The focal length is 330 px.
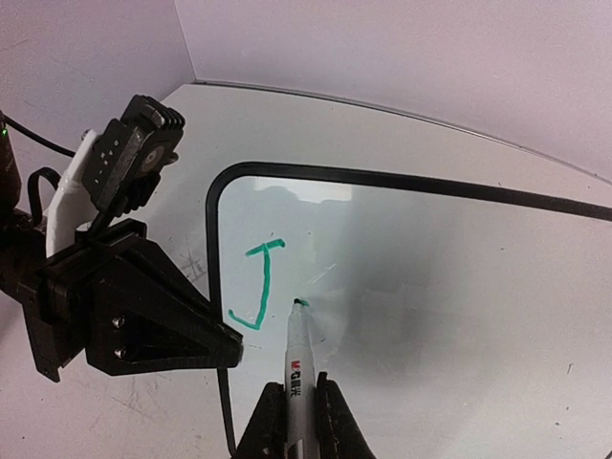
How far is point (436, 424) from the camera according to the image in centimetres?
15.6

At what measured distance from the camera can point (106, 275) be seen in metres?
0.13

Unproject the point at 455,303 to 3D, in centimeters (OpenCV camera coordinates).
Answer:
(6.6, 3.0, 12.6)

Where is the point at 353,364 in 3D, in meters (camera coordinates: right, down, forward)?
(0.027, 0.064, 0.149)

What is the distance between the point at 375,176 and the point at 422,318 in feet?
0.21

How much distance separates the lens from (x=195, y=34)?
0.60m

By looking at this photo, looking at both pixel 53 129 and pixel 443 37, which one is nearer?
pixel 443 37

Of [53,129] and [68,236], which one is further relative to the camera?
[53,129]

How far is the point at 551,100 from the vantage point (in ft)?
1.21

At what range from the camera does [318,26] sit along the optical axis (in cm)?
47.8

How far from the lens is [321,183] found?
0.12 m

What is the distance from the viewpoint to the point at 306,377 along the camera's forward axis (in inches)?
3.64

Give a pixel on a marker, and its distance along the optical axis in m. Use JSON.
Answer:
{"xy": [295, 359], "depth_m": 0.101}

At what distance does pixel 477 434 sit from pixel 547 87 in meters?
0.47

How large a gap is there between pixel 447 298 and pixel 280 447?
0.305ft

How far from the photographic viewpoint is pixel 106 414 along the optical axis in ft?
0.80

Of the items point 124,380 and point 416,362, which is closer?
point 416,362

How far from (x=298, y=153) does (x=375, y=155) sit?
0.10 meters
